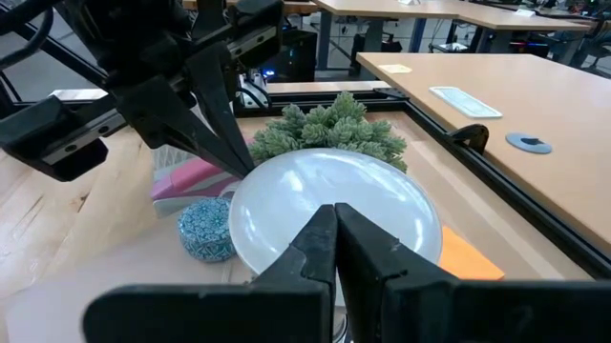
Query: What's the sideways correction so the jaws line up with the blue patterned roll at (202, 220)? Round it.
Result: Left: 11 centimetres
